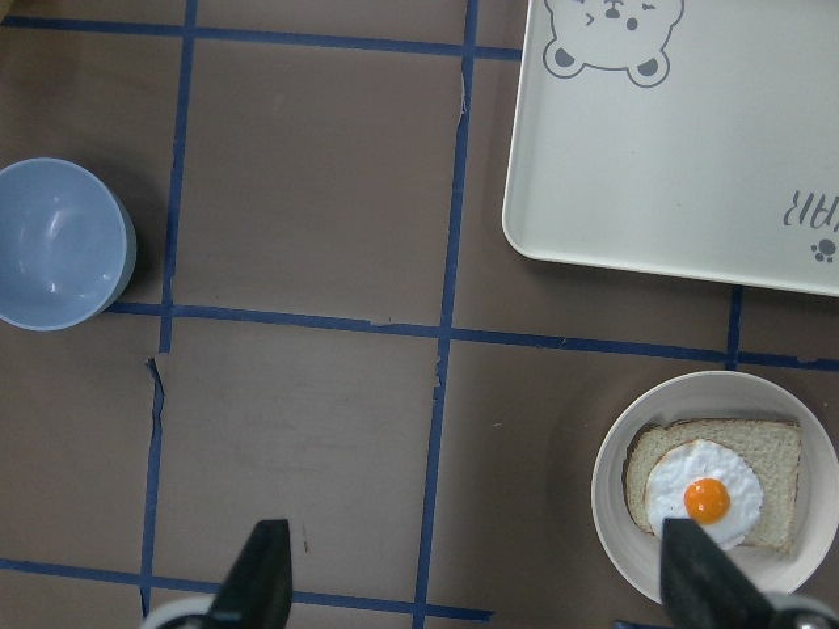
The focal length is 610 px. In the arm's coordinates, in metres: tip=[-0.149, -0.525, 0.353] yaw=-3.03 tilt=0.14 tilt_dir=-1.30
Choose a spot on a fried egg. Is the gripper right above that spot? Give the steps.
Fried egg: at (700, 481)
Where the gripper would land: (451, 396)
Offset right in the image: about 0.196 m
Offset up in the image: about -0.069 m
Image right, in the arm's axes = (cos(yaw), sin(yaw)) = (cos(-3.03), sin(-3.03)) = (-0.994, -0.111)
Image up, in the arm's axes = (-sin(yaw), cos(yaw)) = (0.111, -0.994)
Move = offset right * image right + offset up * image up = 0.196 * (-0.994, -0.111) + (-0.069) * (0.111, -0.994) = (-0.202, 0.047) m
New position = tip + move = (-0.149, -0.525) + (-0.202, 0.047) = (-0.351, -0.478) m
Distance to move = sqrt((-0.202)^2 + 0.047^2) = 0.207 m
Lined up (within 0.02 m)? 0.207 >= 0.02, so no
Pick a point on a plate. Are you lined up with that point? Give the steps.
Plate: at (705, 393)
Where the gripper would land: (451, 396)
Offset right in the image: about 0.207 m
Offset up in the image: about -0.001 m
Image right, in the arm's axes = (cos(yaw), sin(yaw)) = (cos(-3.03), sin(-3.03)) = (-0.994, -0.111)
Image up, in the arm's axes = (-sin(yaw), cos(yaw)) = (0.111, -0.994)
Move = offset right * image right + offset up * image up = 0.207 * (-0.994, -0.111) + (-0.001) * (0.111, -0.994) = (-0.206, -0.022) m
New position = tip + move = (-0.149, -0.525) + (-0.206, -0.022) = (-0.355, -0.547) m
Distance to move = sqrt((-0.206)^2 + (-0.022)^2) = 0.207 m
Lined up (within 0.02 m)? 0.207 >= 0.02, so no
